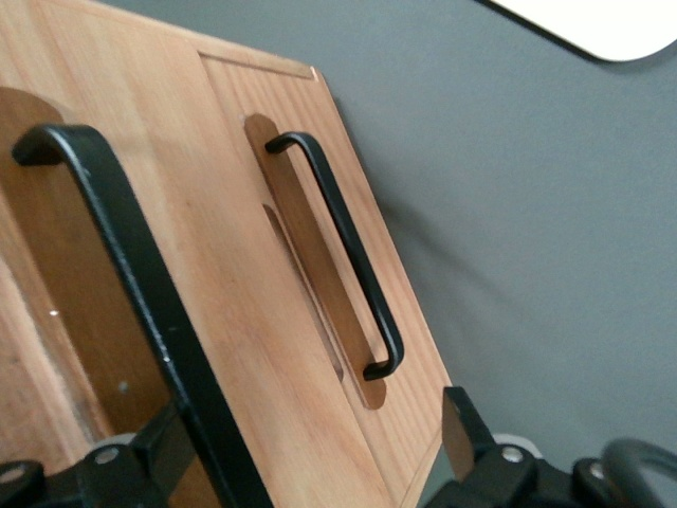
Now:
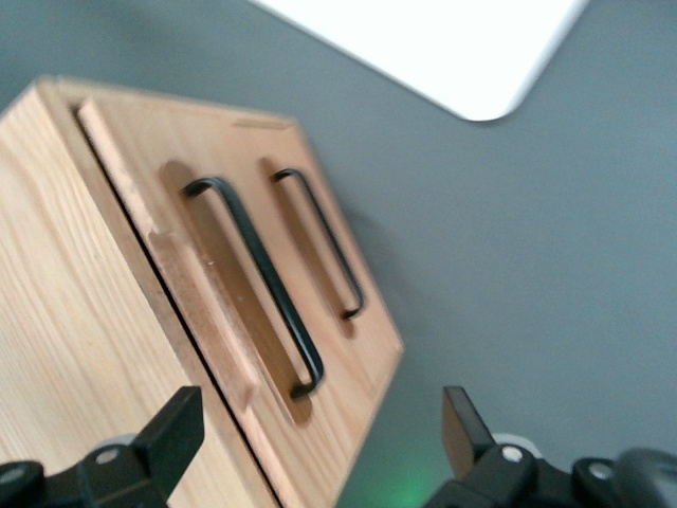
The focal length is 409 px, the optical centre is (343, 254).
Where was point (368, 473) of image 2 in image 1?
out of view
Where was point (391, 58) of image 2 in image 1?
out of view
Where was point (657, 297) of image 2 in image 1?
out of view
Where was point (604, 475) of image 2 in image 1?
on the gripper
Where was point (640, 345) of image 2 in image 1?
out of view
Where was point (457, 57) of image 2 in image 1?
out of view
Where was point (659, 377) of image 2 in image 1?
out of view
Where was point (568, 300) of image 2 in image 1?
out of view
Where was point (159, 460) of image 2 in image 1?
on the gripper
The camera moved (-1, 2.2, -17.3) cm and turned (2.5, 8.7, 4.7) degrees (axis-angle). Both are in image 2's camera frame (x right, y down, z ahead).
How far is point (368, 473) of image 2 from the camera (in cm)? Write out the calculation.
Same point in image 1: out of view, so can't triangulate
Estimated depth: about 63.8 cm
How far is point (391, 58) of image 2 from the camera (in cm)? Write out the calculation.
Same point in image 1: out of view, so can't triangulate
Estimated depth: about 48.1 cm
